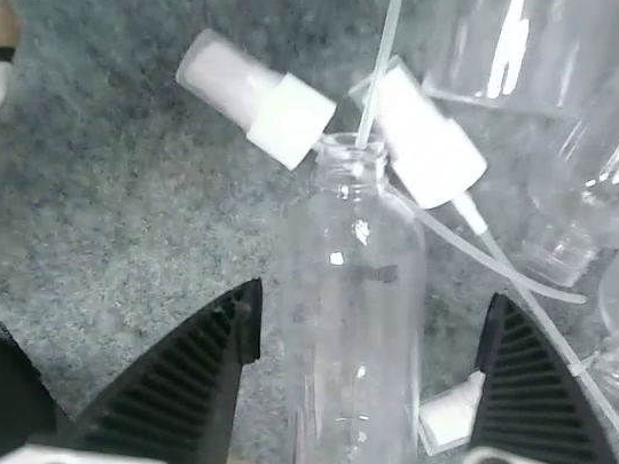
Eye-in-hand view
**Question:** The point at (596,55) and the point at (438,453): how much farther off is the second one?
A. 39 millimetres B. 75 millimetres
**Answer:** A

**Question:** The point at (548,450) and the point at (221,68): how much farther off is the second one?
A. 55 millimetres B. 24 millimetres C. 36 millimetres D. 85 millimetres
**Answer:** A

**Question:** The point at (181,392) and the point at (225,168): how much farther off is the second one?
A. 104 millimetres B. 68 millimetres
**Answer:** B

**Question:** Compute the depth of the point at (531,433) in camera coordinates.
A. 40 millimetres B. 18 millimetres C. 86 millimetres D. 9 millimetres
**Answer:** C

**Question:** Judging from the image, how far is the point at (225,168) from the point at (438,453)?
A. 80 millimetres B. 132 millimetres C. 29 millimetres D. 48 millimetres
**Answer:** B

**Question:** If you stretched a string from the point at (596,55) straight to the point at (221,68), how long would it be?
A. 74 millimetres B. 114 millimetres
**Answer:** B

